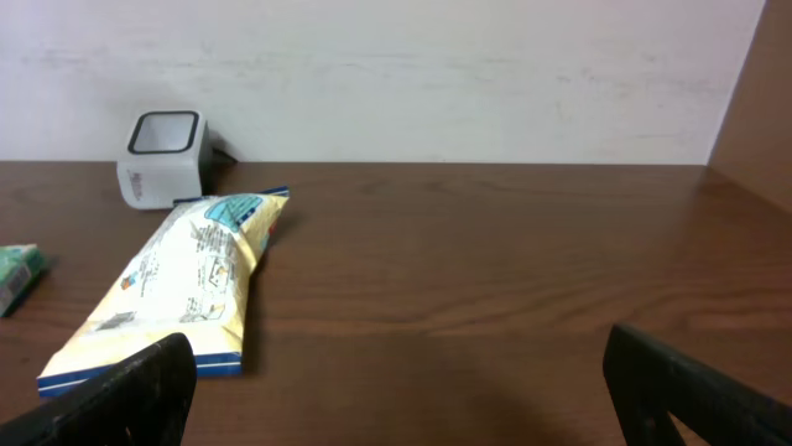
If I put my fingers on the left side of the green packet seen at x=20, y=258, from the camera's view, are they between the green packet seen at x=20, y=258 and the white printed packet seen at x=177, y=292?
no

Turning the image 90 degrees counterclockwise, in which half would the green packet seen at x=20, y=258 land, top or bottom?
bottom

